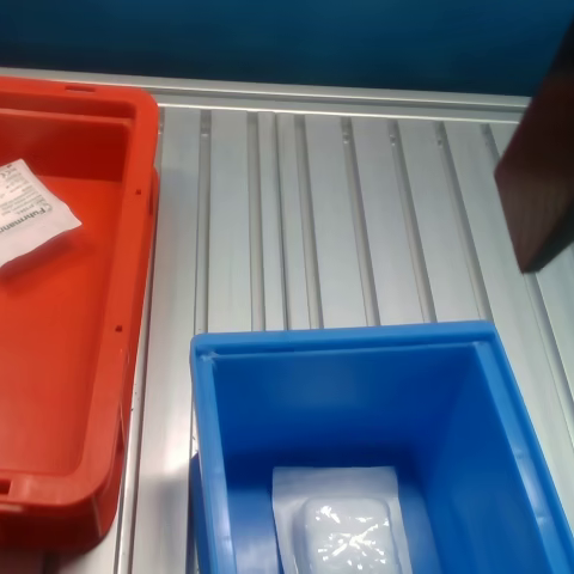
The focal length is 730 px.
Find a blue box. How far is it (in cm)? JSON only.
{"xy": [420, 400], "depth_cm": 39.5}
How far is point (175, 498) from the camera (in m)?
0.430
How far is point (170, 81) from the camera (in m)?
0.648
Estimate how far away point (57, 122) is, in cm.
52.6
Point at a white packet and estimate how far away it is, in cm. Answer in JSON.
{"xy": [2, 208], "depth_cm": 51.3}
